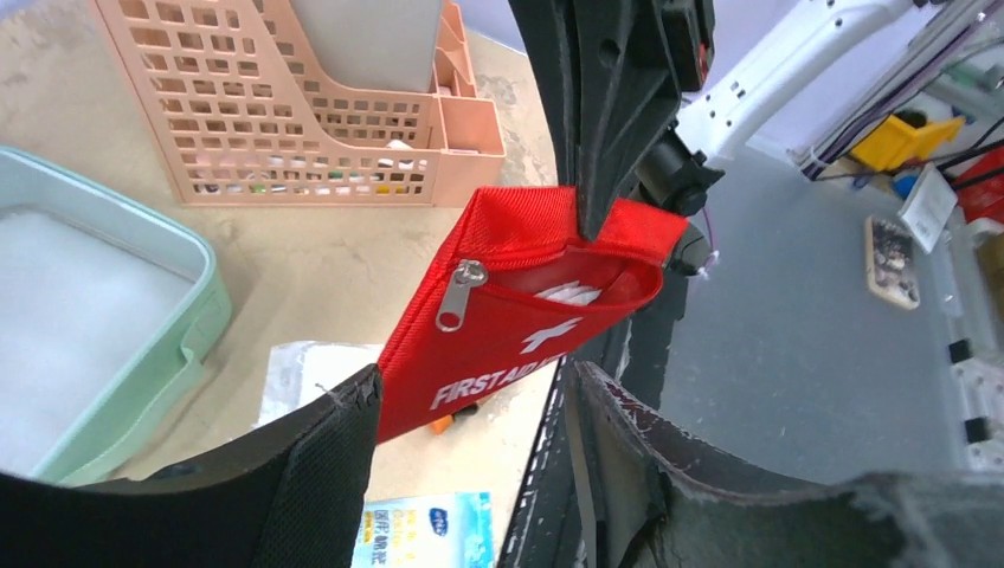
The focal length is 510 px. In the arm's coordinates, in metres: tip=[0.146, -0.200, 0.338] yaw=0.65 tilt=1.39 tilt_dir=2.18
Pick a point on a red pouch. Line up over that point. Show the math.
Red pouch: pixel (478, 331)
Spot straight below the gripper: (408, 522)
Gap right in the picture: about 0.004 m
Gap up in the picture: about 0.030 m
Picture right, in the arm's axes = (cos(yaw), sin(yaw)) = (cos(0.65), sin(0.65)) = (0.796, 0.605)
Picture up, in the arm's axes = (-sin(yaw), cos(yaw)) = (-0.605, 0.796)
Move = gap right * picture right + gap up * picture up = 0.004 * (0.796, 0.605) + 0.030 * (-0.605, 0.796) = (-0.015, 0.026) m
New position = tip + move = (0.146, -0.200) + (-0.015, 0.026) = (0.131, -0.174) m
Length of the move = sqrt((-0.015)^2 + 0.026^2) = 0.030 m
Lined up before moving (within 0.02 m)? 0.030 >= 0.02, so no
